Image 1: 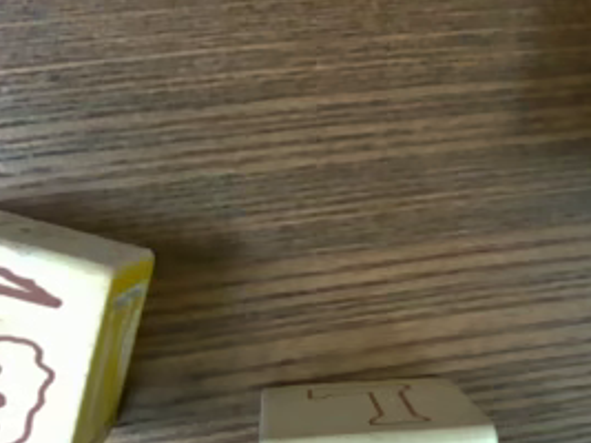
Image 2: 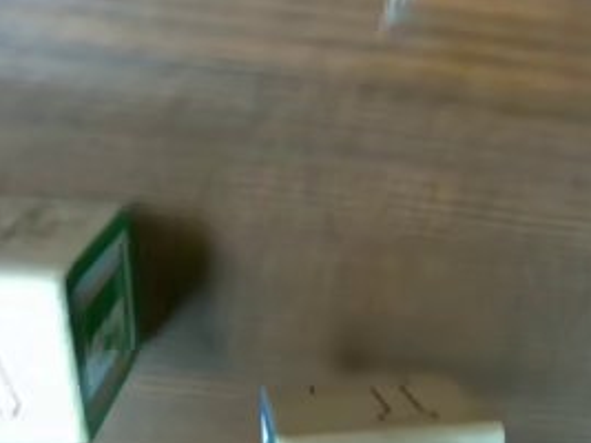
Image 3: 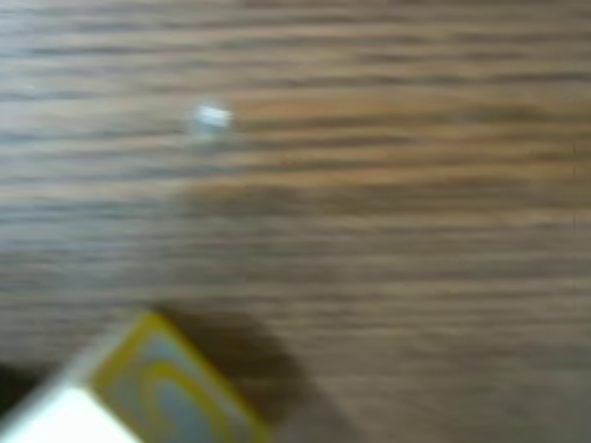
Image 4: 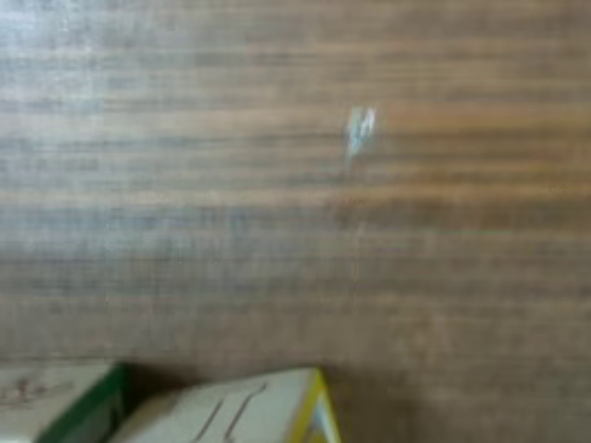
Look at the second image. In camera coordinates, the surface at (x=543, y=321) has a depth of 12.7 cm.
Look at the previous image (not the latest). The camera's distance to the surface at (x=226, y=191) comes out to 11.1 cm.
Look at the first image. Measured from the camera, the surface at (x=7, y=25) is 11.6 cm away.
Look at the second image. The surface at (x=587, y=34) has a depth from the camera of 10.8 cm.
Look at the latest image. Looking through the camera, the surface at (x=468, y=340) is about 11.0 cm away.
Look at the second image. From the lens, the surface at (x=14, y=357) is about 10.4 cm away.
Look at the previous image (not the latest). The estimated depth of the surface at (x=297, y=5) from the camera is 10.4 cm.
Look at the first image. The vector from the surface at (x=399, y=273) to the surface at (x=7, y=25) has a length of 7.0 cm.
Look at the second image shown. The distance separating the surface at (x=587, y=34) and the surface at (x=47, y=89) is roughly 8.5 cm.
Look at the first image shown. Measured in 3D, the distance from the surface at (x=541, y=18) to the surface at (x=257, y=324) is 6.8 cm.
